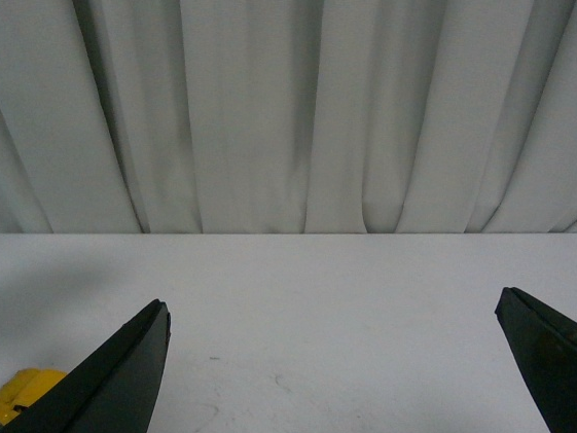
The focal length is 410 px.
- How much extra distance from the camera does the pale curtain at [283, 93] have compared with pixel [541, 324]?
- Relative to the camera, the pale curtain at [283, 93] is deeper than pixel [541, 324] by 0.372 metres.
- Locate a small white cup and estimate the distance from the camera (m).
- This image doesn't seem to have a small white cup in it.
